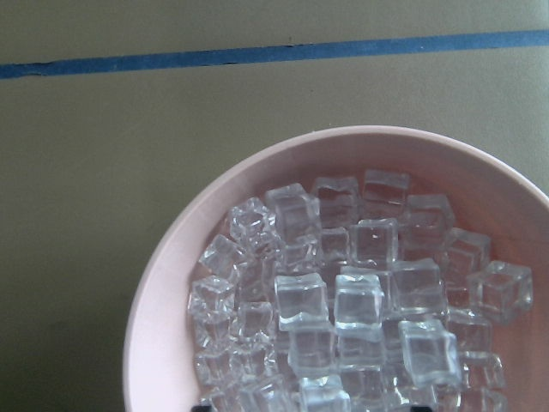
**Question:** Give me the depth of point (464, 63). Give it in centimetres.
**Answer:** 25.8

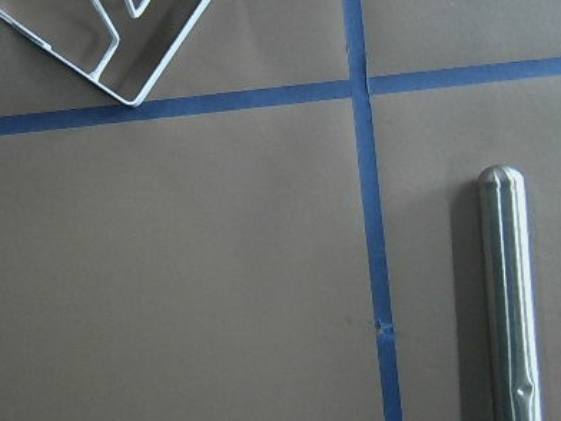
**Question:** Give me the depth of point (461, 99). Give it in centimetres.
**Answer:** 37.0

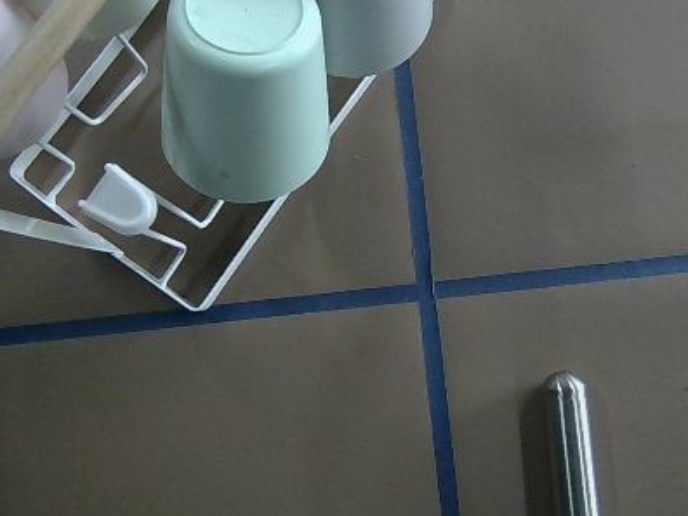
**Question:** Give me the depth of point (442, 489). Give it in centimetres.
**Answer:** 43.2

